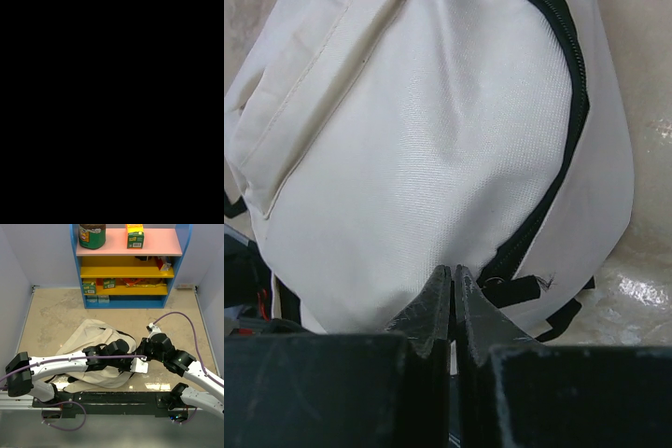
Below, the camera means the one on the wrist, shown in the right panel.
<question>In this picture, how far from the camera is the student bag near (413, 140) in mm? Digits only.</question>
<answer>161</answer>
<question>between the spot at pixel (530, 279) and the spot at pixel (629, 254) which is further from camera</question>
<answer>spot at pixel (629, 254)</answer>
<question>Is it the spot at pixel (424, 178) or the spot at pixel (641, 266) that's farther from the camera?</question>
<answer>spot at pixel (641, 266)</answer>
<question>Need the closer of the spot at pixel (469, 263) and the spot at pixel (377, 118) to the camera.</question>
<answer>spot at pixel (469, 263)</answer>
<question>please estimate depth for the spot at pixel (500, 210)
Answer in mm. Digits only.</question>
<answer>147</answer>
